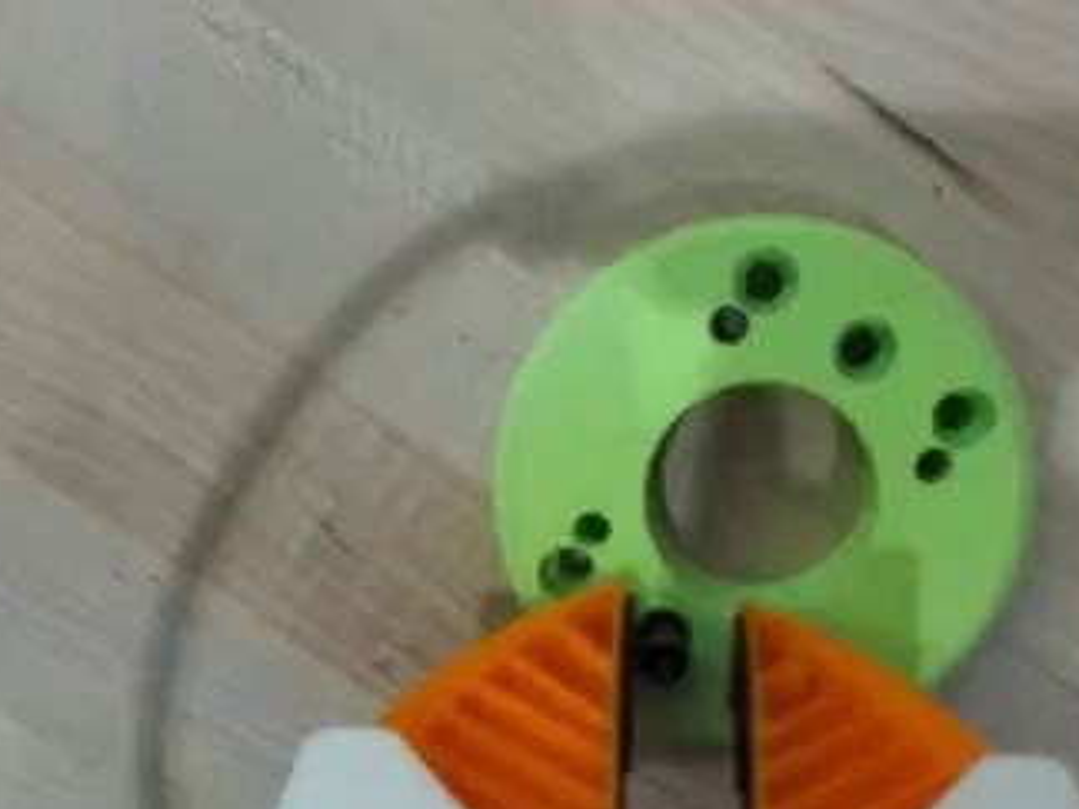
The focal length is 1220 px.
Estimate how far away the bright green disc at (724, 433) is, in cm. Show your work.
Physical size ≈ 8.5 cm
Opposite edges: (577, 290), (957, 660)
Size in the image = √((957 - 577)² + (660 - 290)²) = 530 px
Distance from the camera = focal length · physical size / size in the image = 1220 · 8.5 / 530 = 19.6 cm
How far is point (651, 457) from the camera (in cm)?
19.4
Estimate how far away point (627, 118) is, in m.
0.20
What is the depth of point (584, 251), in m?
0.21
